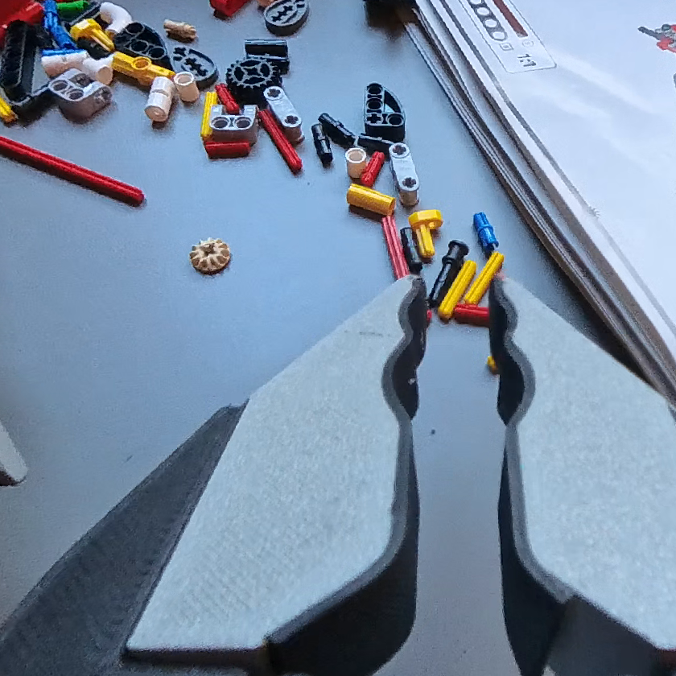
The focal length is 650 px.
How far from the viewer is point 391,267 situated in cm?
21.9

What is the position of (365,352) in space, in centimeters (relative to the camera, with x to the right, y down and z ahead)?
(0.5, 0.2, 10.9)

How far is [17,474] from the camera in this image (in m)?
0.15

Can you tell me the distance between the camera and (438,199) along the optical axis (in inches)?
9.25

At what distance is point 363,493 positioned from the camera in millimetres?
82

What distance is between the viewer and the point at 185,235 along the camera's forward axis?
236mm

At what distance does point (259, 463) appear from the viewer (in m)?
0.09

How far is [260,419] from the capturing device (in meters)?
0.10

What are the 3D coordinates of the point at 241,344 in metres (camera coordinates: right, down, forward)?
(-0.028, 0.002, 0.212)

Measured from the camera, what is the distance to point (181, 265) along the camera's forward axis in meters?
0.23

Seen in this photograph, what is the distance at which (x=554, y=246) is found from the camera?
210 millimetres
